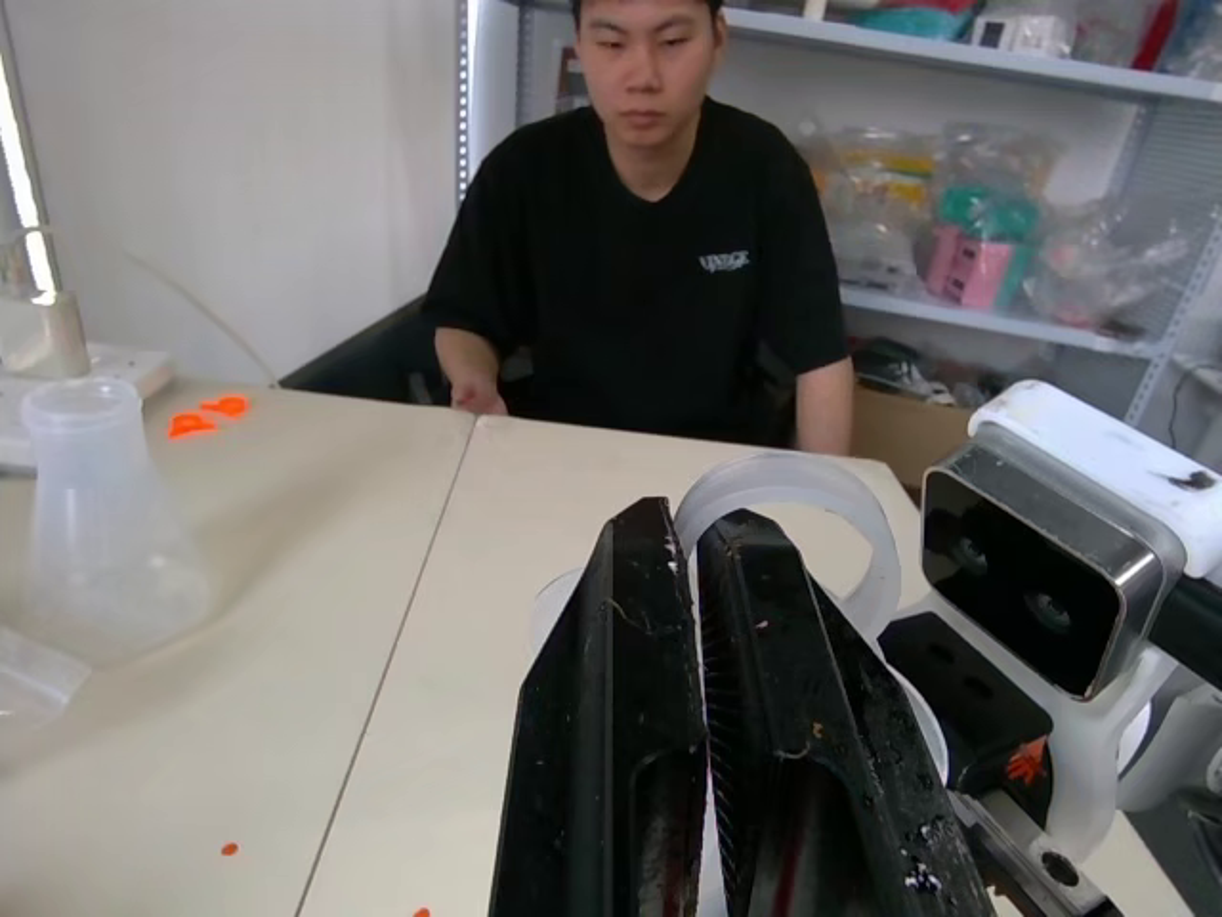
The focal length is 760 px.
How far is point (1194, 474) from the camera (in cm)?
12.5
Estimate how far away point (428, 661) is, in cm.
41.4
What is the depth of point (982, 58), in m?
1.346
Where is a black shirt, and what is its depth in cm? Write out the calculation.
Pixel: (640, 251)
Endpoints: (429, 292), (832, 262)
Size in the image = √((832 - 429)² + (292 - 262)²) = 404 px
Real size ≈ 53.3 cm
Distance from the camera = focal length · real size / size in the image = 760 · 53.3 / 404 = 100.3 cm
